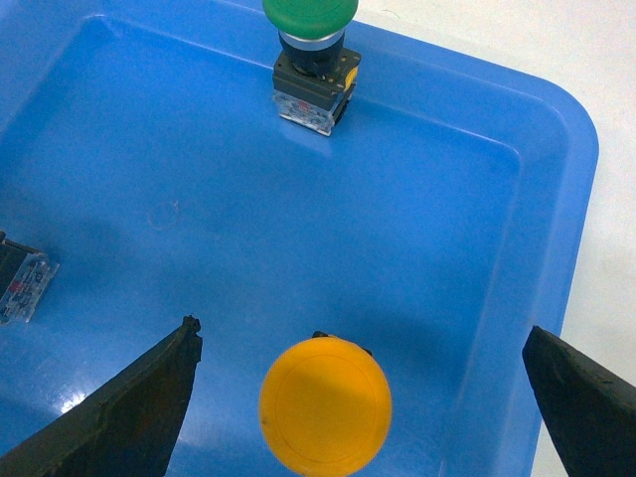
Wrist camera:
What's the hand-relative offset to the green button in m? 0.019 to the left, 0.071 up, 0.099 forward
How far vertically does the yellow cap sit from the gripper's forward line, in the gripper's own frame in m? 0.021 down
left/right distance from the fingertips to the yellow cap
Give it in m. 0.009 to the left
